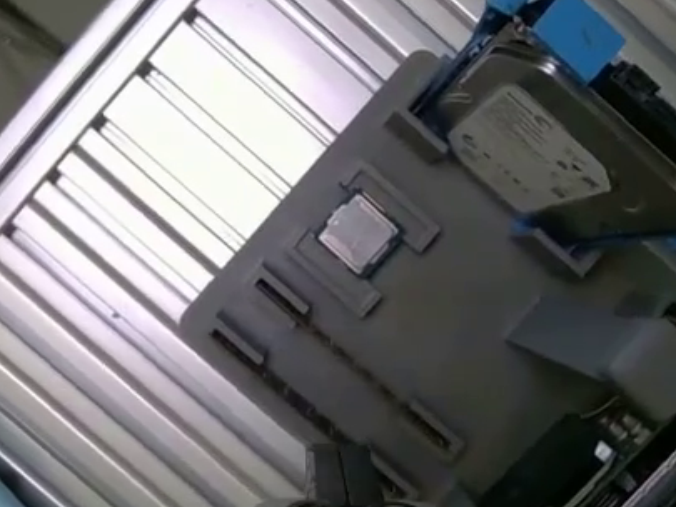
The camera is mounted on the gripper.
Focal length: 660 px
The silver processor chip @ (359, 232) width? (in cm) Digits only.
3.5
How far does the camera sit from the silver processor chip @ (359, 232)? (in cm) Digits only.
35.2
